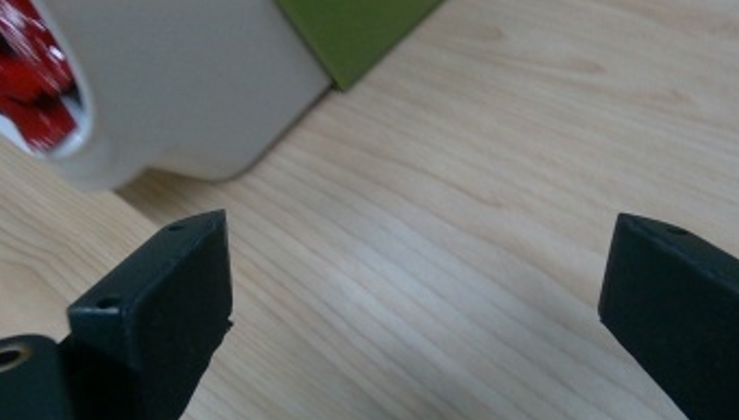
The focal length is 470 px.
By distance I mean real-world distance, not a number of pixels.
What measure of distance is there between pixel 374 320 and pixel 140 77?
9.9 centimetres

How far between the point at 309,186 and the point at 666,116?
0.150 metres

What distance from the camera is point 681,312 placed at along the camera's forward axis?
0.248ft

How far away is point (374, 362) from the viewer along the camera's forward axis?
143mm

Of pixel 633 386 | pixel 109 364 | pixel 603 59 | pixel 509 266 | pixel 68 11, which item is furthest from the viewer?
pixel 603 59

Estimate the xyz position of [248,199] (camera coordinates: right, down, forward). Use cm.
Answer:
(-4.7, -0.4, 18.3)

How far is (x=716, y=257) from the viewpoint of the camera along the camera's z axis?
75mm

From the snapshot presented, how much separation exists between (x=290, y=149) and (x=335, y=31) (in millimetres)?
50

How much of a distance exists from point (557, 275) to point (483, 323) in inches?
1.23

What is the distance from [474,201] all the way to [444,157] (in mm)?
24

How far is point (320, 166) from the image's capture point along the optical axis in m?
0.191

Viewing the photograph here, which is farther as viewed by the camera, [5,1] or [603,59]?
[603,59]

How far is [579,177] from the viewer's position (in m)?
0.180

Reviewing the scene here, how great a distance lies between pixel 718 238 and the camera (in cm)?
16.2

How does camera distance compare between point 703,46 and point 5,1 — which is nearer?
point 5,1

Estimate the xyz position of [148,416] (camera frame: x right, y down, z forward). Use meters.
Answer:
(-0.030, 0.029, 0.064)

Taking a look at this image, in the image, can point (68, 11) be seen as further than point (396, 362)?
No

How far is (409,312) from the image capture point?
0.499ft

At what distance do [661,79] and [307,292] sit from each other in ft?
0.593

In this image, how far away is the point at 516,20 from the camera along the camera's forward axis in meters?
0.242

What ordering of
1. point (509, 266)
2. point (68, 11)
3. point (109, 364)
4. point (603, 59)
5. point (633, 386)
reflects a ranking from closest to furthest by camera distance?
point (109, 364) < point (68, 11) < point (633, 386) < point (509, 266) < point (603, 59)

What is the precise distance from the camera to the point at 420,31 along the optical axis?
0.241m

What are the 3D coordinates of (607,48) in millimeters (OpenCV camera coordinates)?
(113, -76, 225)
